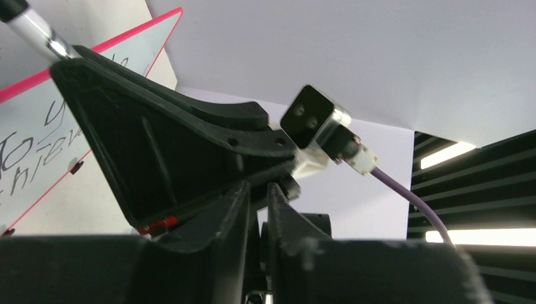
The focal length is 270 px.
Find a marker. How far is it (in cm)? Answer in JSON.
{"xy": [19, 16], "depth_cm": 9.6}
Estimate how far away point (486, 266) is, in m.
1.922
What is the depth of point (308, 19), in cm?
65.4
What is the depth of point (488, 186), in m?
2.074
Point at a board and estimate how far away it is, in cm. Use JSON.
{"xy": [43, 144], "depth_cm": 28.9}
